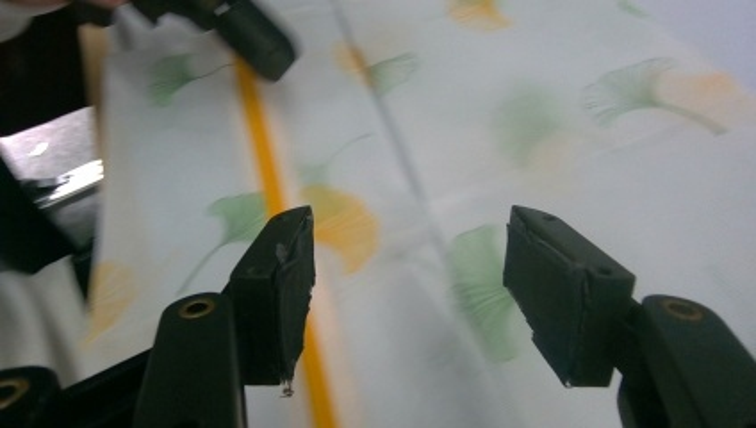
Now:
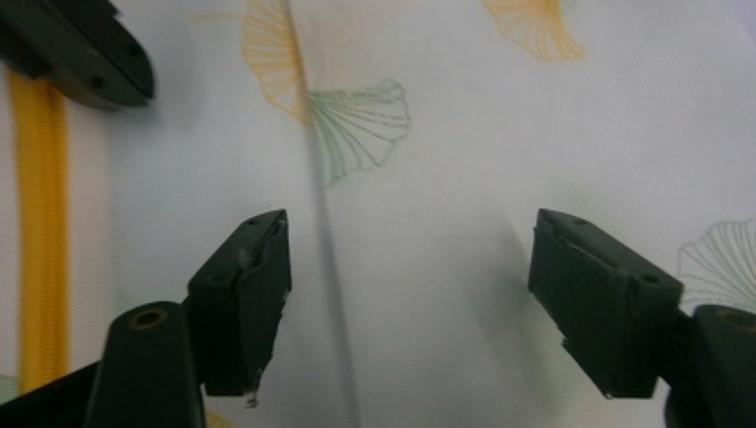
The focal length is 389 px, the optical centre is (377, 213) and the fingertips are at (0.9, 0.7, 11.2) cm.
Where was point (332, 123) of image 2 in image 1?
[382, 79]
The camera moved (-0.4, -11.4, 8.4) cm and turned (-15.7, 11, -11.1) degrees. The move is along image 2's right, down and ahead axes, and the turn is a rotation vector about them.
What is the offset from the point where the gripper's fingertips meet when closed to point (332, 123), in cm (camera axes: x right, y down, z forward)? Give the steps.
In image 1: (382, 79)
Lens distortion: small
Corrected for the turn = (382, 79) rotated by (15.7, -11, 11.1) degrees = (343, -62)
Shift in y = -62 - 123 = -185 px
Pixels from centre = -62 - 213 = -275 px
Depth = (focal length · move down - pixels from centre · move ahead) / shift = (389 · (-11.4) - (-275) · 8.4) / (-185) = (-4434.6 - (-2310)) / (-185) = -2124.6 / (-185) = 11.5 cm
Right of the camera = (x - centre x) · depth / focal length = (332 - 377) · 11.5 / 389 = -1.3 cm
Down from the camera = (y - centre y) · depth / focal length = (123 - 213) · 11.5 / 389 = -2.7 cm
Offset = (right, down, depth) - fingertips = (-1.3, -2.7, 11.5) - (0.9, 0.7, 11.2) = (-2.2, -3.4, 0.3) cm
Between the fingers? no
